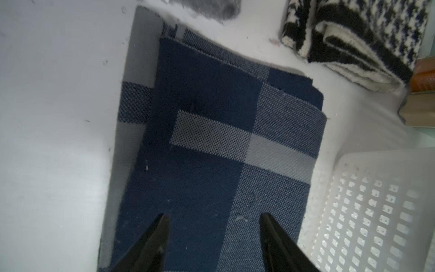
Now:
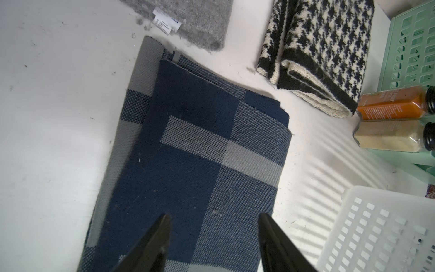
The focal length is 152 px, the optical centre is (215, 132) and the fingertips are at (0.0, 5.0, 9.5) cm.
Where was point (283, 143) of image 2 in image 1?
[318, 131]
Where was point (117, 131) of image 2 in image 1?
[116, 136]
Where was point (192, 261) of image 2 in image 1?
[217, 271]
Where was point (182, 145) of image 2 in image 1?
[196, 144]
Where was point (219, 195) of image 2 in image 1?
[243, 198]
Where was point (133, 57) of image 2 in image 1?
[125, 38]
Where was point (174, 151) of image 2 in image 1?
[187, 153]
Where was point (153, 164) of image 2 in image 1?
[163, 170]
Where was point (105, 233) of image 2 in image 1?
[117, 253]
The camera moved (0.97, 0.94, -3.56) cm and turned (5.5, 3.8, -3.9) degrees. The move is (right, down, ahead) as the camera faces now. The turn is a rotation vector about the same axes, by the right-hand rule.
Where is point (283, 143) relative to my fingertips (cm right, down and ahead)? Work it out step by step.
In image 1: (318, 131)
Lens distortion: small
Corrected for the turn = (318, 131) rotated by (-5.5, -3.8, 3.9) degrees = (304, 152)
Parallax in x = 304 − 283 = 21 px
Pixels from centre = 304 − 215 = 89 px
Depth = (focal length × move right − pixels from centre × move ahead) ÷ parallax = (152 × 0.97 − 89 × (-3.56)) ÷ 21 = (147.44 − (-316.84)) ÷ 21 = 464.28 ÷ 21 = 22.1 cm
Right of the camera ≈ 9.9 cm
Down from the camera ≈ 1.4 cm
From the fingertips = (right, down, depth) − fingertips = (9.9, 1.4, 22.1) − (0.0, 5.0, 9.5) = (9.9, -3.6, 12.6) cm
If I closed now, would that point be between the fingertips? no
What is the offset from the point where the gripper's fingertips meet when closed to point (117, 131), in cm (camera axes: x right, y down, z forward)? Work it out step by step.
In image 1: (116, 136)
Lens distortion: small
Corrected for the turn = (116, 136) rotated by (-5.5, -3.8, 3.9) degrees = (100, 144)
Parallax in x = 100 − 117 = -17 px
Pixels from centre = 100 − 215 = -115 px
Depth = (focal length × move right − pixels from centre × move ahead) ÷ parallax = (152 × 0.97 − (-115) × (-3.56)) ÷ (-17) = (147.44 − 409.4) ÷ (-17) = -261.96 ÷ (-17) = 15.4 cm
Right of the camera = (x − centre x) × depth ÷ focal length = (117 − 215) × 15.4 ÷ 152 = -9.9 cm
Down from the camera = (y − centre y) × depth ÷ focal length = (131 − 132) × 15.4 ÷ 152 = -0.1 cm
From the fingertips = (right, down, depth) − fingertips = (-9.9, -0.1, 15.4) − (0.0, 5.0, 9.5) = (-9.9, -5.1, 5.9) cm
If I closed now, would that point be between the fingertips? no
